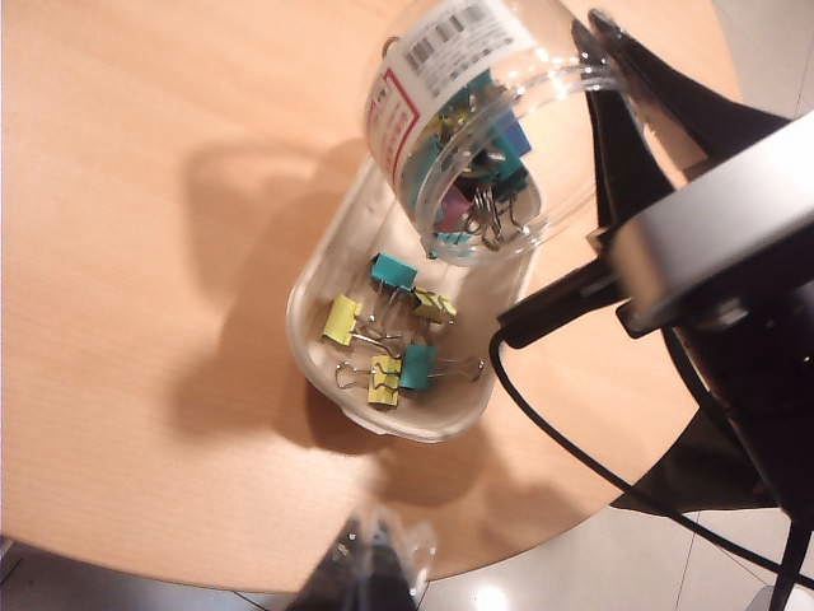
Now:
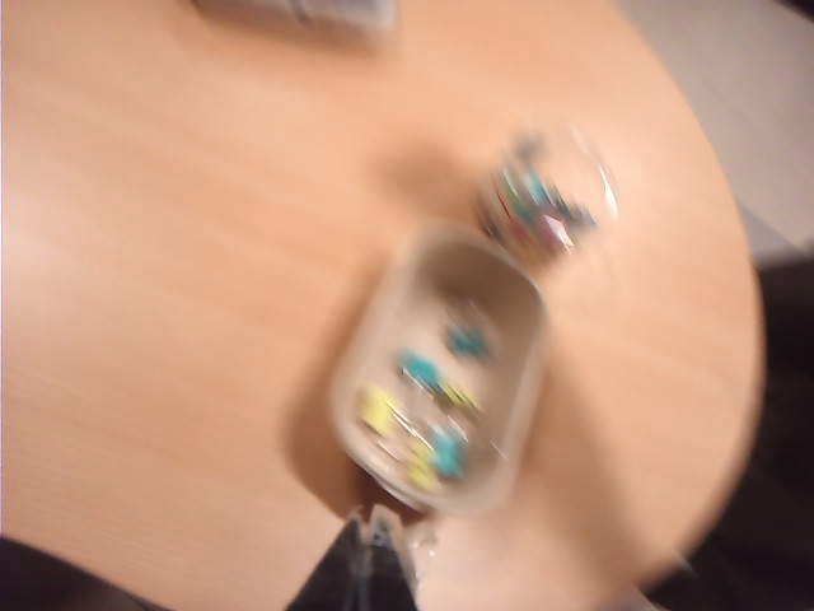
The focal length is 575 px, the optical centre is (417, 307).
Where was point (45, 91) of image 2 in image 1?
out of view
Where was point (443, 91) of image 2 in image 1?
out of view
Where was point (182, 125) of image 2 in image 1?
out of view
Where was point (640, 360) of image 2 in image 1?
hidden
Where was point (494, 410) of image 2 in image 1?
[471, 320]
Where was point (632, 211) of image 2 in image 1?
hidden
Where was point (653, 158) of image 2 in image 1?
[654, 30]
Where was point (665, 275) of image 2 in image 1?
hidden
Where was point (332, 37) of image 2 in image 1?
out of view
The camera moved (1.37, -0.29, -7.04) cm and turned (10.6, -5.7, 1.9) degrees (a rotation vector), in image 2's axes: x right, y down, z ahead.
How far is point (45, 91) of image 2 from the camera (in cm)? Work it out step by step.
Same point in image 1: out of view, so can't triangulate
Depth by eye ≈ 39.9 cm
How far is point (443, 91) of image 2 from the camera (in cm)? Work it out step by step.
Same point in image 1: out of view, so can't triangulate
Depth by eye ≈ 54.3 cm
